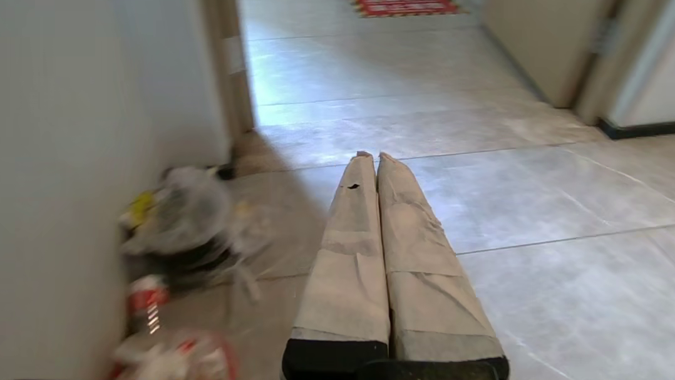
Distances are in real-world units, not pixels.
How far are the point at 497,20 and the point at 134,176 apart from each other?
5.572 feet

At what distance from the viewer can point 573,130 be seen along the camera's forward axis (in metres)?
1.346

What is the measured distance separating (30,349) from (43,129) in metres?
0.287

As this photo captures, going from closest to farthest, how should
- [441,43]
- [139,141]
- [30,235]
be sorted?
[30,235] → [139,141] → [441,43]

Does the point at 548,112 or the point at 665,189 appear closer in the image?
the point at 665,189

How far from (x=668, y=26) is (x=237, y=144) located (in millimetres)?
1250

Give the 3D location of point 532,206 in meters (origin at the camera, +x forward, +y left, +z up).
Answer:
(1.078, -0.517, -0.043)

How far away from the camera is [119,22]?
842 mm

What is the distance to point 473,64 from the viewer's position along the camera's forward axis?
1.719m

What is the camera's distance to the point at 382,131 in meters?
1.338

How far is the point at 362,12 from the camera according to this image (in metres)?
2.196

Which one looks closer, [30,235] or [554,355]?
[30,235]

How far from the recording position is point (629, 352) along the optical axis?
78.0 cm

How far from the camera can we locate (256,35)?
1.960m

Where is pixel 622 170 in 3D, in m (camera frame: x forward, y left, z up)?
(1.192, -0.839, 0.057)

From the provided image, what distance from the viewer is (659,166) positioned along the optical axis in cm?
120.8

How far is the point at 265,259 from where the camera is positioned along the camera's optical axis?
3.089 feet

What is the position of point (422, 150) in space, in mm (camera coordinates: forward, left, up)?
(1262, -263, 122)

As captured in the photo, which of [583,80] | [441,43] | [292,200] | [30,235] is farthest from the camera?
[441,43]

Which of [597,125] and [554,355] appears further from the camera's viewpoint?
[597,125]

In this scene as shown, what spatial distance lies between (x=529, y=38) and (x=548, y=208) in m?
0.849

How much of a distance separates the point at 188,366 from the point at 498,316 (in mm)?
600
